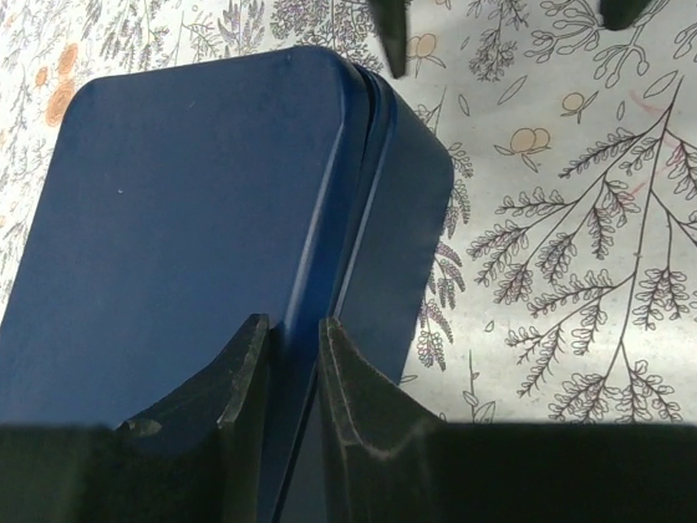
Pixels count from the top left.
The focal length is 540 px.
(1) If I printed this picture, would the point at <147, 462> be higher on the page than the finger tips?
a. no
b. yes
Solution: a
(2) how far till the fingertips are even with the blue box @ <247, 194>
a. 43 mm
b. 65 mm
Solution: a
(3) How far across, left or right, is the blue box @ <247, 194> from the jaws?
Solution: Left 16 mm.
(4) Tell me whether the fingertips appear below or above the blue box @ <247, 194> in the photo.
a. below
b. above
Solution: a
